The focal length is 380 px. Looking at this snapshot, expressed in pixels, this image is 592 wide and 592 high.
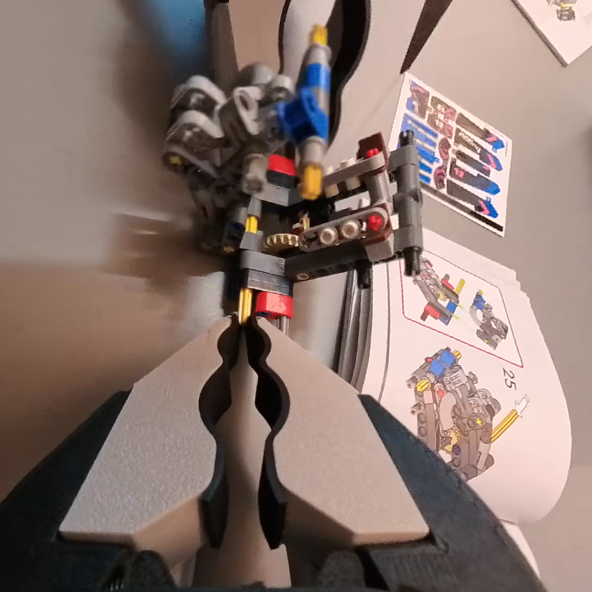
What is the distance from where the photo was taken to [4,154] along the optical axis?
139mm

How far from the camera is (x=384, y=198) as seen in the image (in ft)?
0.469

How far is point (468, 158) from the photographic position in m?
0.263

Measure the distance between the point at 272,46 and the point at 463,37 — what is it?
0.713 ft

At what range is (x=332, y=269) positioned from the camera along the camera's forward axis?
0.151 m

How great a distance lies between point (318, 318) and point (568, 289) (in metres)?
0.175

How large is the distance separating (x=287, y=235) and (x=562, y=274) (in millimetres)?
196

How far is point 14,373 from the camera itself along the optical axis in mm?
113

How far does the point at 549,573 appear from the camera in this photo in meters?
0.177

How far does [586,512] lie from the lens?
201mm

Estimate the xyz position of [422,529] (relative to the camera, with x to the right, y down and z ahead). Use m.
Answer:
(0.021, 0.040, 0.062)

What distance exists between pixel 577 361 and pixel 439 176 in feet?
0.431

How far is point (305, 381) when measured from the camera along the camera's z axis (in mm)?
97

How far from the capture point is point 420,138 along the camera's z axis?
0.820 feet

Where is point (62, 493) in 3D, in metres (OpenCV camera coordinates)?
(-0.043, 0.036, 0.060)

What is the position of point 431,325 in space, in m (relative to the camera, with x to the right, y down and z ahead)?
(0.057, 0.015, 0.176)
